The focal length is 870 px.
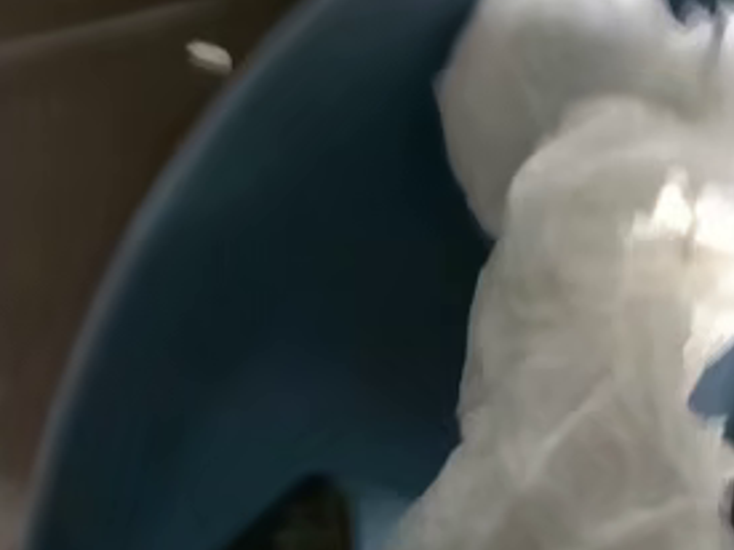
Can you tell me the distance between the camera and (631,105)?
9.4 cm

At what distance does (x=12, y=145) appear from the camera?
14.5 cm

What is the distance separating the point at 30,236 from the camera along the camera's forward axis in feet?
0.473

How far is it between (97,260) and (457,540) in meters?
0.083

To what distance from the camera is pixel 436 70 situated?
0.348 ft

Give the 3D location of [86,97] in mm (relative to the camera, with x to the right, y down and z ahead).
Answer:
(-43, -28, 145)

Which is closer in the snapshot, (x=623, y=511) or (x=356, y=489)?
(x=623, y=511)

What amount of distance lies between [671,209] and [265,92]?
45 millimetres

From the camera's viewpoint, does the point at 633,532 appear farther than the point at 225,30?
No

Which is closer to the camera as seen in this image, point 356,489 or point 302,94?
point 302,94

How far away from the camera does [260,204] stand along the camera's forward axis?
0.103 metres

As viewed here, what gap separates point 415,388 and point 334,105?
0.154ft

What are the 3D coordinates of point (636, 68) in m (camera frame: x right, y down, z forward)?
(0.031, -0.024, 0.096)

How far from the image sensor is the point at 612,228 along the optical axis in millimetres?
87

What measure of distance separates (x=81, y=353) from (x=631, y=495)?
5.4cm

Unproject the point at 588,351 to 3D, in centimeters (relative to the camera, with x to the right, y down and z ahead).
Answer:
(2.2, 0.8, 8.4)

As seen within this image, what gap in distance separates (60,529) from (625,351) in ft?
0.188

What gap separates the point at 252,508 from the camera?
0.119m

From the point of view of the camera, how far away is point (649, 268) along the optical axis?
86 millimetres

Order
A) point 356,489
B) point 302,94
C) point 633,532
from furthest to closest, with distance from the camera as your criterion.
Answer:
point 356,489 > point 302,94 > point 633,532

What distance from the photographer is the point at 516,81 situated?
3.87 inches

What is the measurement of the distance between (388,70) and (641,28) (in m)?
0.030

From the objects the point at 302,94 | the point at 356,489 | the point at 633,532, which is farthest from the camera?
the point at 356,489
